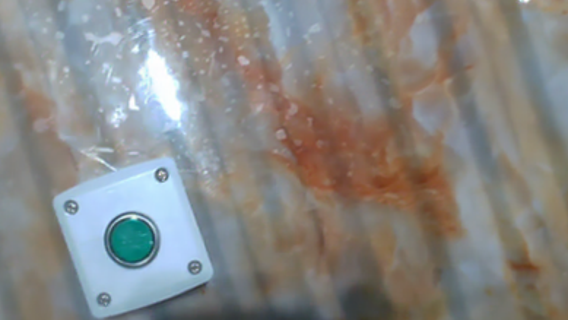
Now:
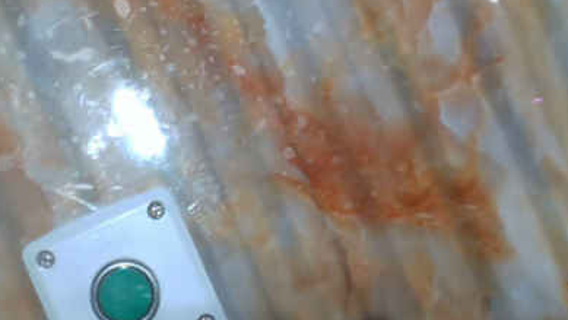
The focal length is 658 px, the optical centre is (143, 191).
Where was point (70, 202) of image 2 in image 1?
[93, 162]
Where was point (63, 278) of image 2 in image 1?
[84, 223]
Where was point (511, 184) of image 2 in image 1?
[468, 175]
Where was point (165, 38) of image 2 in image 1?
[183, 29]
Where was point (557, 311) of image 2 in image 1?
[497, 285]
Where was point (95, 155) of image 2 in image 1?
[117, 124]
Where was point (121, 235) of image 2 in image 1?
[132, 193]
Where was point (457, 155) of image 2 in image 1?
[425, 147]
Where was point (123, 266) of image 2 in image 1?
[132, 218]
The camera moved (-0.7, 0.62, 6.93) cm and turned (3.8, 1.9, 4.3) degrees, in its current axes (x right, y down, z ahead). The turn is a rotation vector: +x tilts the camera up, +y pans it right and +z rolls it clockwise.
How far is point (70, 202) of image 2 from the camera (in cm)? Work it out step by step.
Match in image 1: (93, 162)
Lens distortion: small
With the camera's turn undone = (93, 162) rotated by (-3.8, -1.9, -4.3) degrees = (71, 210)
Disparity in y = 210 − 202 = 8 px, too small to triangulate
Depth ≈ 35.6 cm
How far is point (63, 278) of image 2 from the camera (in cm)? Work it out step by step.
Match in image 1: (84, 223)
Lens distortion: small
With the camera's turn undone = (84, 223) rotated by (-3.8, -1.9, -4.3) degrees = (66, 272)
Disparity in y = 272 − 278 = -6 px, too small to triangulate
Depth ≈ 27.8 cm
